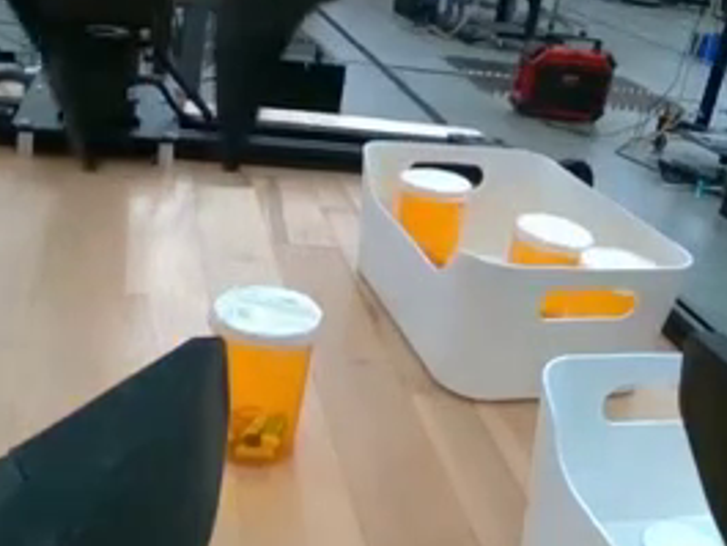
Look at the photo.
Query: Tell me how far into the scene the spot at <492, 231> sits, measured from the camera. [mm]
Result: 631
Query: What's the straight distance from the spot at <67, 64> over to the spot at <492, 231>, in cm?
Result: 37.9
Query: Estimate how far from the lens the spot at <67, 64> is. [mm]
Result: 309
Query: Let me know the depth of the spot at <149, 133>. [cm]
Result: 70.8
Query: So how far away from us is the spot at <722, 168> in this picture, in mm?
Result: 3596
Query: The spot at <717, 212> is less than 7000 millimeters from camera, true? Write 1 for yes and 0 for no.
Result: 1
